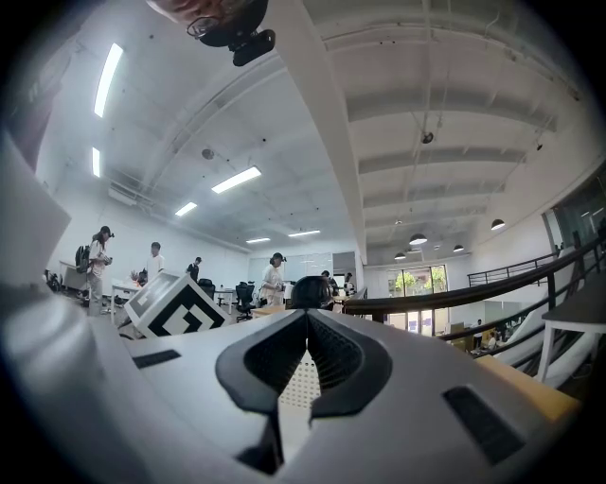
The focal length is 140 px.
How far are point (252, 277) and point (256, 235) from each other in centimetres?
207.6

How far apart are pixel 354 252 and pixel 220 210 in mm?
5785

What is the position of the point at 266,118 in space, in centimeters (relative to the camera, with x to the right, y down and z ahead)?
(-70.5, -225.0, 210.7)

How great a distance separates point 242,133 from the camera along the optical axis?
2345mm

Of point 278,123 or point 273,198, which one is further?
point 273,198

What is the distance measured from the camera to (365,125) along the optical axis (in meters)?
2.227

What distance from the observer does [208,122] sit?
1.770 meters

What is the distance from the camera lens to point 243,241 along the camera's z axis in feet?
21.965

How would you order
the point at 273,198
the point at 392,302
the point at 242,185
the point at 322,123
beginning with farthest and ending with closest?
the point at 273,198, the point at 242,185, the point at 322,123, the point at 392,302

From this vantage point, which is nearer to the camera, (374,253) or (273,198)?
(273,198)

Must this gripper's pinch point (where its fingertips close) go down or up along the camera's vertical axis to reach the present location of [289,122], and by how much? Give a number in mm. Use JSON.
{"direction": "up", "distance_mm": 2277}

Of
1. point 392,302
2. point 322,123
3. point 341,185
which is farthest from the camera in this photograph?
point 341,185

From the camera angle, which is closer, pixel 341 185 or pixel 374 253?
pixel 341 185

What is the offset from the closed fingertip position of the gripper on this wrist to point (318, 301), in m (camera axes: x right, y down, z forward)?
(0.086, 0.297, 0.688)

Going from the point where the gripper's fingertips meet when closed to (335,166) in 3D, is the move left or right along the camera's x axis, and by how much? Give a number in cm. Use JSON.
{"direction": "right", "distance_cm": 30.3}

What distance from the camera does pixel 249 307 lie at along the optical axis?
376.0 cm

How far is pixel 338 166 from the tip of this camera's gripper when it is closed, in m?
1.444

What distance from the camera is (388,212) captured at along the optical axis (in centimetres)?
515.8

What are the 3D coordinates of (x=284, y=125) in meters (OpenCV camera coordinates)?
(-0.388, -2.203, 2.270)

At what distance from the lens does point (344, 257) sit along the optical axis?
5919mm

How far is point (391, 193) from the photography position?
14.135 ft

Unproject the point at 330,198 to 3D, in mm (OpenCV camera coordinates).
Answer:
(882, -1434, 4718)

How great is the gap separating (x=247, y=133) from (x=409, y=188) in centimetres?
483.4

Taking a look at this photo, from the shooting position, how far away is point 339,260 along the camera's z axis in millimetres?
5945

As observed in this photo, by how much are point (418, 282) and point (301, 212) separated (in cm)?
595.2

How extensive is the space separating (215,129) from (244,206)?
3.132 metres

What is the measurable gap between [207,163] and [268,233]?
14.504ft
